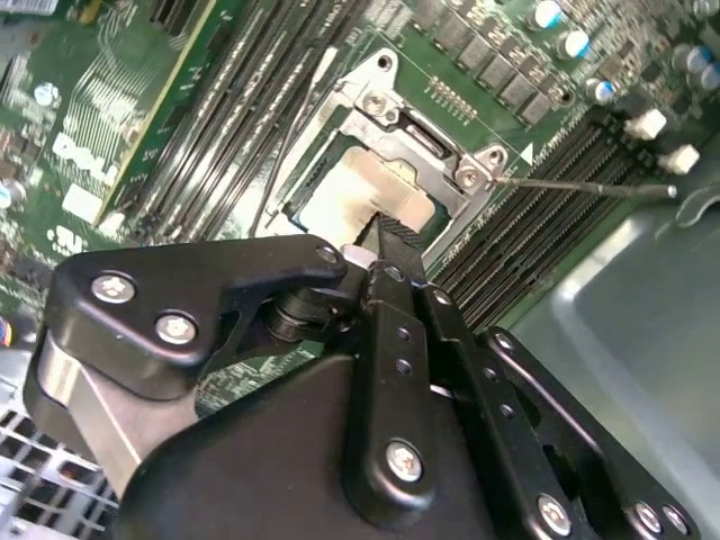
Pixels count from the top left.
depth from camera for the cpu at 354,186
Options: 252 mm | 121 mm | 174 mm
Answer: 174 mm
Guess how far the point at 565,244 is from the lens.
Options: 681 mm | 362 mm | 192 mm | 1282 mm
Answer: 192 mm
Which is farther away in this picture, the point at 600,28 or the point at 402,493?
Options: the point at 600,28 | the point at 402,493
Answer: the point at 600,28
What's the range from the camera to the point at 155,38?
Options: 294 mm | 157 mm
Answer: 157 mm
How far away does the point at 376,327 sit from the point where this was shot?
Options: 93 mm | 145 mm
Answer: 93 mm
